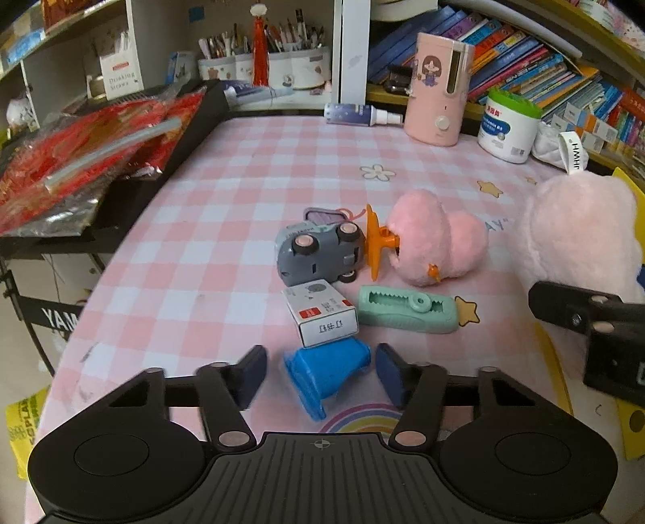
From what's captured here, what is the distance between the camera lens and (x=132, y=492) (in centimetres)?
3.7

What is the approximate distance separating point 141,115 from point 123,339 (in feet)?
1.092

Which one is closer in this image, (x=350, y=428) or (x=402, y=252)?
(x=350, y=428)

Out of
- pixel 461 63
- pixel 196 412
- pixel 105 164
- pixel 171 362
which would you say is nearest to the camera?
pixel 196 412

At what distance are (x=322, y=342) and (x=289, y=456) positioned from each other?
101mm

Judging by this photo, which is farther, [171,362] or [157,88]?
[157,88]

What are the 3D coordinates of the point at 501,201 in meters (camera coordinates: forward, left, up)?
(0.307, -0.212, 0.092)

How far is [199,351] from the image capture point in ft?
0.592

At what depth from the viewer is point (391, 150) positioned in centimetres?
37.2

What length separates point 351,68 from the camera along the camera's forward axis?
0.387 meters

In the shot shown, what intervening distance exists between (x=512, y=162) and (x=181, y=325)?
48.9cm

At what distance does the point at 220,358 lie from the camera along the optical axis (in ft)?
0.583

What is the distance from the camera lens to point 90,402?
0.147 metres

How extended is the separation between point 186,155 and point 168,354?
28.9 cm

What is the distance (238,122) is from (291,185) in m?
0.238

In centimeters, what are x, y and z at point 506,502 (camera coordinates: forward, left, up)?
(3.6, -3.3, -4.1)

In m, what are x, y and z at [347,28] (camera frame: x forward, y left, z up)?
(0.334, -0.035, 0.373)

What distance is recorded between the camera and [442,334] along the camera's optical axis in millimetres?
193

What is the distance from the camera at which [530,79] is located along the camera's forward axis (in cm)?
40.3

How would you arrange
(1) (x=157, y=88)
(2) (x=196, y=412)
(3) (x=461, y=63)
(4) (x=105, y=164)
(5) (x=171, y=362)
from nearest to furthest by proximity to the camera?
(2) (x=196, y=412), (5) (x=171, y=362), (4) (x=105, y=164), (3) (x=461, y=63), (1) (x=157, y=88)

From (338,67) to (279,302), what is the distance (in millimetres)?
443

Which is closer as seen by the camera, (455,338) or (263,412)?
(263,412)

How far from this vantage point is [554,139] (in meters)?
0.366
